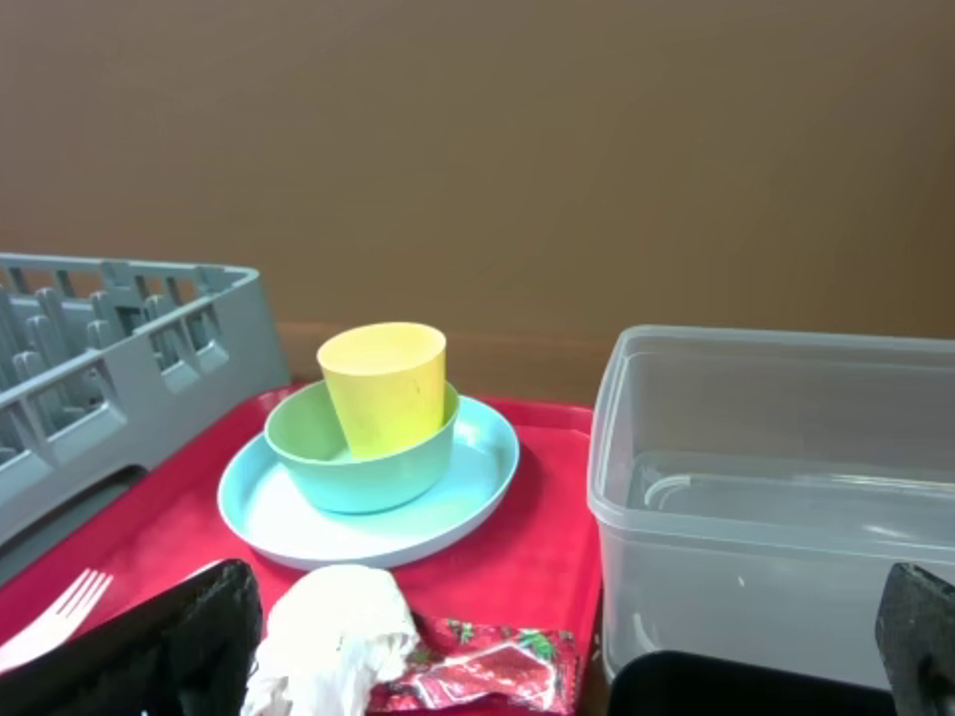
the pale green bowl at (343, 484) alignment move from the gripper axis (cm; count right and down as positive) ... -12.8, 14.5
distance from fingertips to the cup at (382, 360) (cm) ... 31.6
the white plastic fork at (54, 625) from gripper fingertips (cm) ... 34.3
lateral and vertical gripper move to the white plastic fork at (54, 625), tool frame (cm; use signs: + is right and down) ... -25.1, 17.7
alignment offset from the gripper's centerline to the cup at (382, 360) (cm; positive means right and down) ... -11.4, 9.3
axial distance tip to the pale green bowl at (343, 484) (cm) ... 22.6
